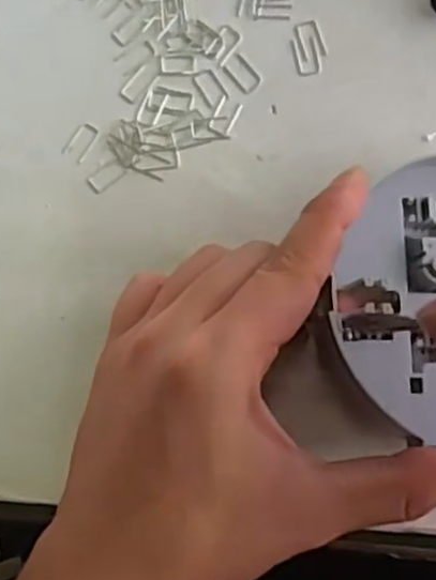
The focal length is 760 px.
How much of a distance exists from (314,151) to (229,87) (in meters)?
0.043

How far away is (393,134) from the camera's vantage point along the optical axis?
307 mm

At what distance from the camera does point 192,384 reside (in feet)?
0.737

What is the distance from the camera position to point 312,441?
28.6 centimetres

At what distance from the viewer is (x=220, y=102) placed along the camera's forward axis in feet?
1.017

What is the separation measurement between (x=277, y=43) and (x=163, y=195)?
77 mm

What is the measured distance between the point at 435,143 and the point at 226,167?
81 millimetres

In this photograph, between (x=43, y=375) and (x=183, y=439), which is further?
(x=43, y=375)

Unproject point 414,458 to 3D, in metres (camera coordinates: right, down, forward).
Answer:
(0.061, 0.053, 0.242)

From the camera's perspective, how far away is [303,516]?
9.24 inches

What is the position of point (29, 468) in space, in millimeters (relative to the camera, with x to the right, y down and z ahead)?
(-73, 69, 288)

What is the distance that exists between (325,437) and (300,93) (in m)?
0.135

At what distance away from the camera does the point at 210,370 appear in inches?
8.83

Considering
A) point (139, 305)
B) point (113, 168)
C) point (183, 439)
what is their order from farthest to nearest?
point (113, 168), point (139, 305), point (183, 439)

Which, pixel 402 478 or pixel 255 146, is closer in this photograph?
pixel 402 478

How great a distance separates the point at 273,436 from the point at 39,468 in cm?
10.4

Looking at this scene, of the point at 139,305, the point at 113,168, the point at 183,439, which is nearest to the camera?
the point at 183,439

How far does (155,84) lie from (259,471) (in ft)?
0.539

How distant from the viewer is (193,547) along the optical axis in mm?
227

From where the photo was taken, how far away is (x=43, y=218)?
0.996 feet

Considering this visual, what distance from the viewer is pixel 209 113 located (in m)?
0.309

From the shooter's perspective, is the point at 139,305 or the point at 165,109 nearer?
the point at 139,305

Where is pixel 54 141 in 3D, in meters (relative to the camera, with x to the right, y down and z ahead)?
(-0.067, -0.060, 0.308)
